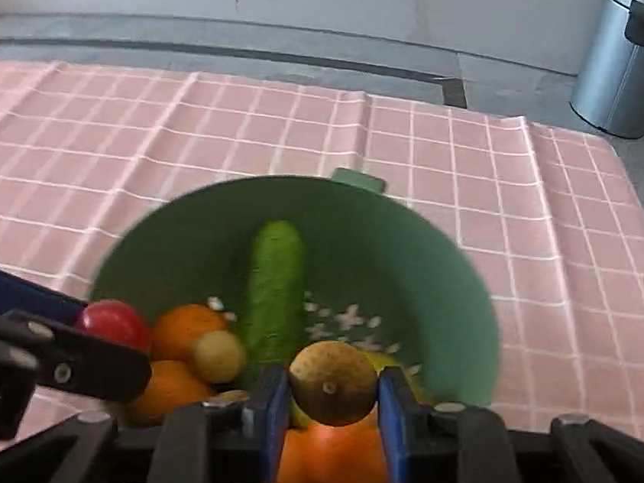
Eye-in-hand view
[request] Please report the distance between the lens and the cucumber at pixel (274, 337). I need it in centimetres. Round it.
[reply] Estimated at 28 cm.
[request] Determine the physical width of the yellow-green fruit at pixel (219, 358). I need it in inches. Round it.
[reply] 1 in, roughly.
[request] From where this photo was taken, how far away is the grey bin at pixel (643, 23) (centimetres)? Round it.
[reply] Close to 116 cm.
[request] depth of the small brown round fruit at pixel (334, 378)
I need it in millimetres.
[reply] Approximately 133 mm.
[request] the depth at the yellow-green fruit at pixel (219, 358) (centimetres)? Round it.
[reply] 25 cm or so.
